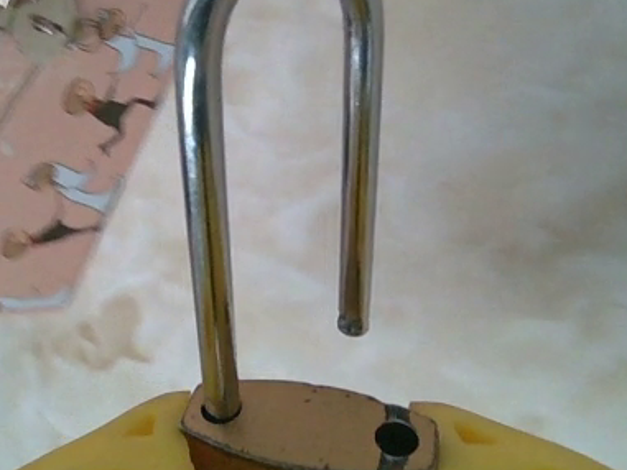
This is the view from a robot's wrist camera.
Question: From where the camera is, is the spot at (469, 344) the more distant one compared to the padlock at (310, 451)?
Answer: Yes.

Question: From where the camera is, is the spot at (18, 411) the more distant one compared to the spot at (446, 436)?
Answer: Yes.

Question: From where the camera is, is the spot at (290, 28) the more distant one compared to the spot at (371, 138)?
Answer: Yes.

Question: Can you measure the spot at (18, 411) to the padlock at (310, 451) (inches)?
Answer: Looks like 9.6 inches.

